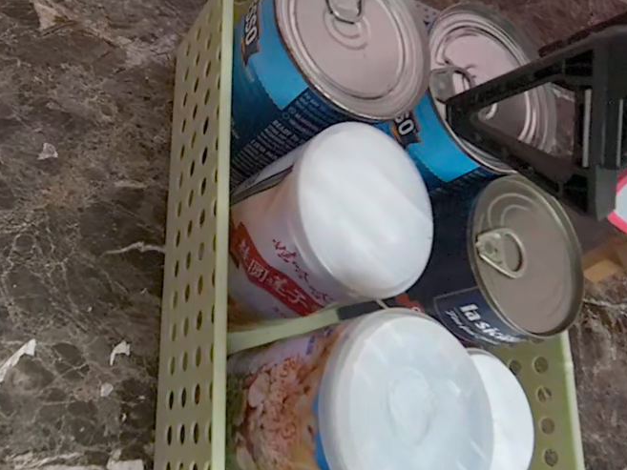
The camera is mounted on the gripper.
[INFO] depth of the basket at (189, 256) (metres): 0.29
[INFO] camera-to-pixel (89, 452) distance (metres): 0.28
[INFO] Euclidean distance pixel (323, 111) to the basket at (189, 256) (metres): 0.09
[INFO] measured depth of pixel (437, 401) (metres): 0.22
[INFO] direct distance pixel (254, 278)–pixel (345, 127) (metres): 0.07
[INFO] lens-to-pixel (272, 403) distance (metres): 0.23
